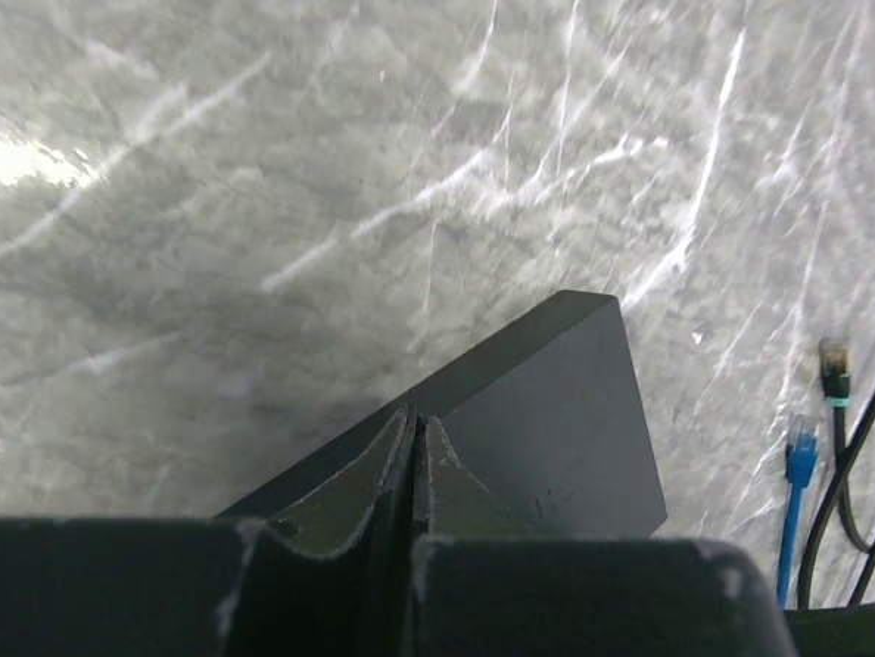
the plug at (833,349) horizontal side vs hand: Right.
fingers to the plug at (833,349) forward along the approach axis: 13.4 cm.
